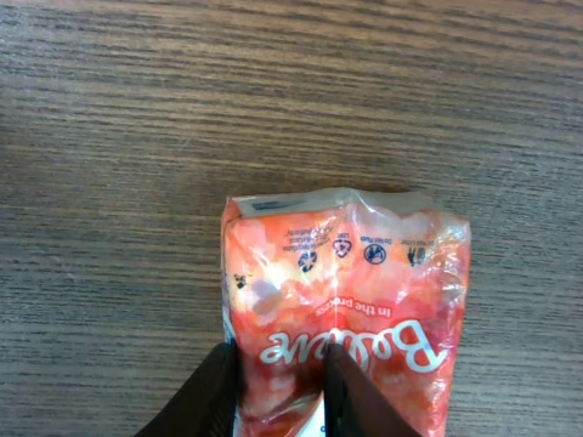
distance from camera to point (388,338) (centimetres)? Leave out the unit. 8.7
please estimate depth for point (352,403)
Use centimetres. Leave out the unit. 6.5
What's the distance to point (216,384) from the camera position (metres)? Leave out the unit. 0.072
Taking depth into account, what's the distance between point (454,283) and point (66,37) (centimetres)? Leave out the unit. 10.5
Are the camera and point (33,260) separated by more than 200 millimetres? Nope
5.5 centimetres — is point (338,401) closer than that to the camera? Nope
